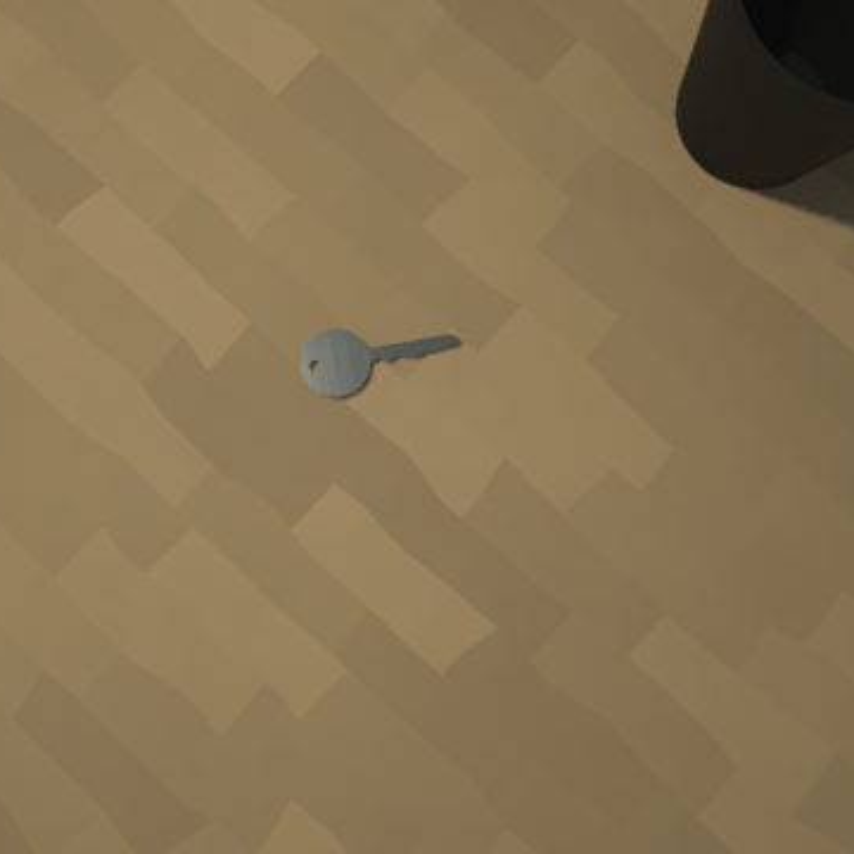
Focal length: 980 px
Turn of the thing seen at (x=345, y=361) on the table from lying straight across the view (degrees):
2°
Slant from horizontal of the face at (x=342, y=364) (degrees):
0°
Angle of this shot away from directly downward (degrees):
7°
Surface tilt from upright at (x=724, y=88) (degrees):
8°
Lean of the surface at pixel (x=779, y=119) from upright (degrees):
8°
